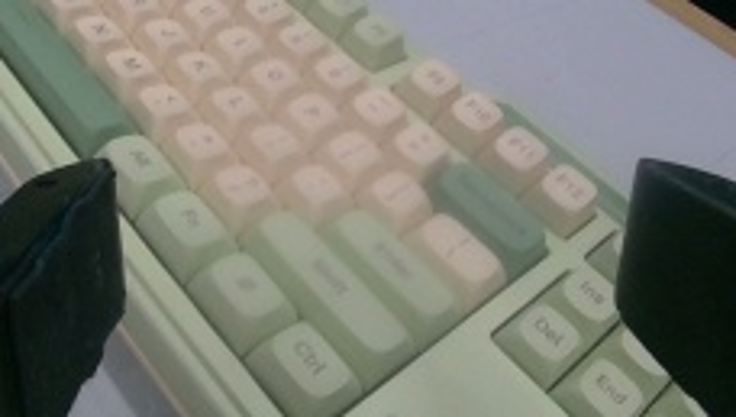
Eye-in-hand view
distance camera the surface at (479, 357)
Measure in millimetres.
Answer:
179 millimetres or so.
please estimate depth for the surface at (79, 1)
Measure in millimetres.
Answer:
It's 217 millimetres away.
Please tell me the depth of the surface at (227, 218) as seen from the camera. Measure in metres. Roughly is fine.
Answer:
I'd estimate 0.18 metres.
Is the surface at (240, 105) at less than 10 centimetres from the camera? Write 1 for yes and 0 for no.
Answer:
0
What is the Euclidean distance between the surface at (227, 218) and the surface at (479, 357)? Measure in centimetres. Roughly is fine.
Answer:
They're about 7 centimetres apart.
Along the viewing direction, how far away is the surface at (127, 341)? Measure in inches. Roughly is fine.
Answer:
I'd estimate 7 inches.
